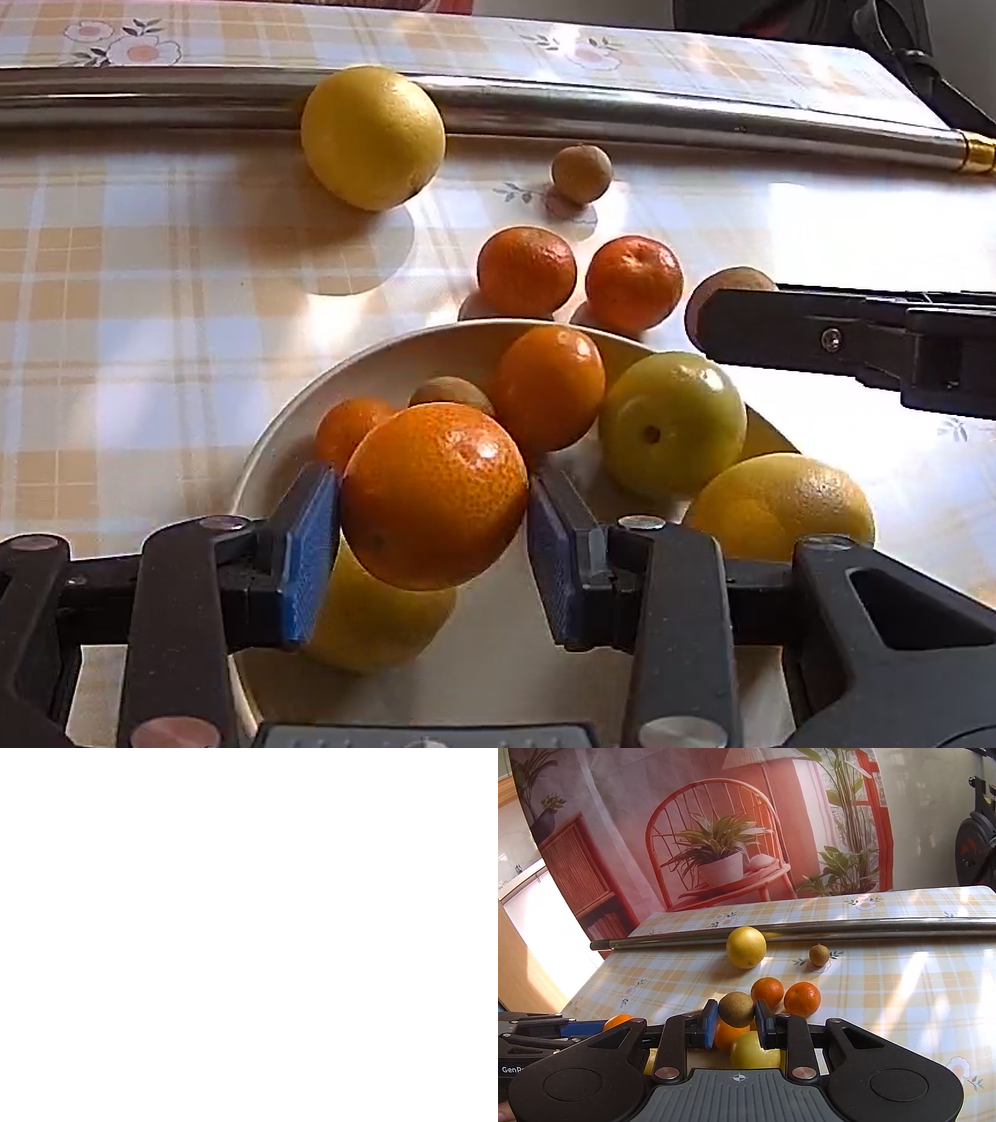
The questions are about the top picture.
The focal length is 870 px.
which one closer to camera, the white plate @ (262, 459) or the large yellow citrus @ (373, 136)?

the white plate

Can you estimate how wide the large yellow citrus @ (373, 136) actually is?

about 5.5cm

